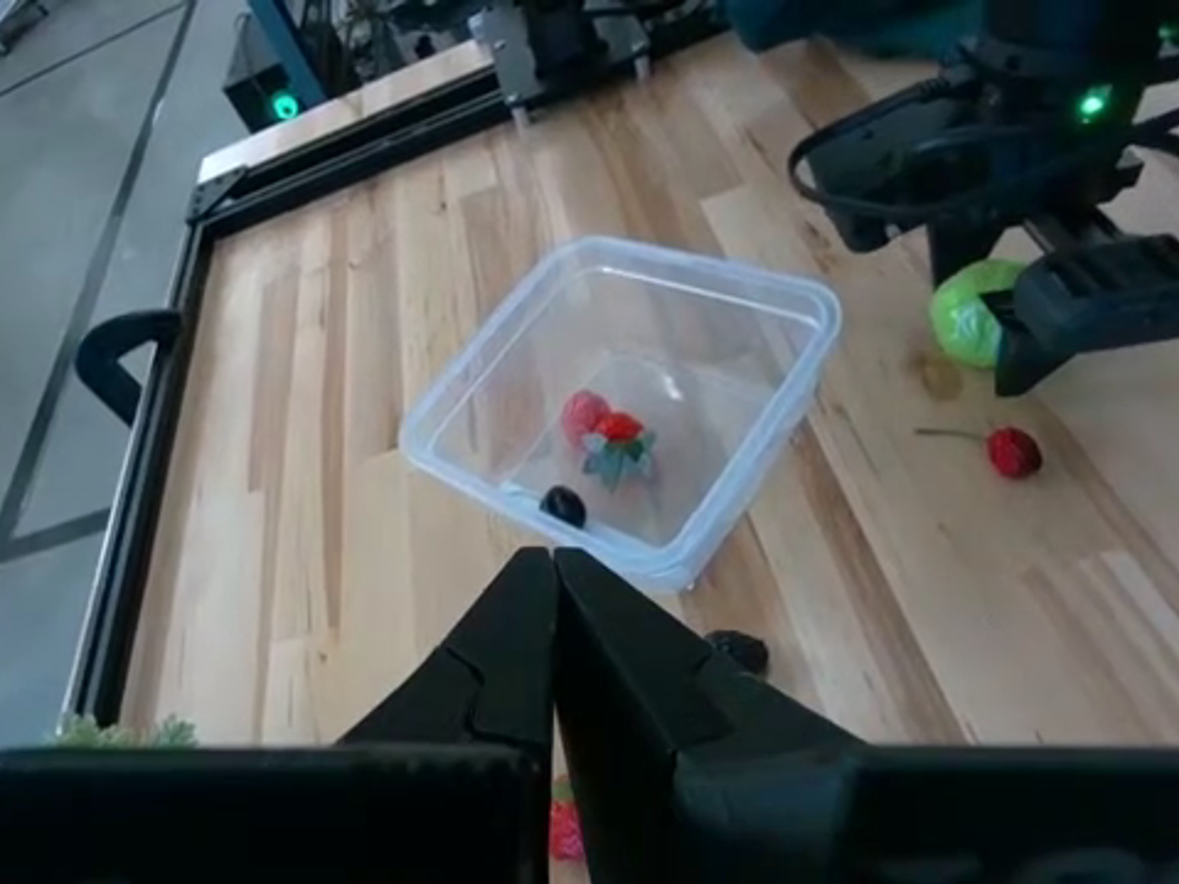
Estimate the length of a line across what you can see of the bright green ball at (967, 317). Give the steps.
Real size ≈ 4.7 cm
Edge pixels: (956, 358), (984, 259)
Apparent size = √((984 − 956)² + (358 − 259)²) = 103 px
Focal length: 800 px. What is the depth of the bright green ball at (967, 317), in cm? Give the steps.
Distance = focal length × real size ÷ apparent size = 800 × 4.7 ÷ 103 = 36.5 cm
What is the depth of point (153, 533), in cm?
52.1
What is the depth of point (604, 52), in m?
0.654
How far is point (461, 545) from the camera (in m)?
0.424
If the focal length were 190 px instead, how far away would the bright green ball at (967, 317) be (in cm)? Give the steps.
Distance = focal length × real size ÷ apparent size = 190 × 4.7 ÷ 103 = 8.7 cm
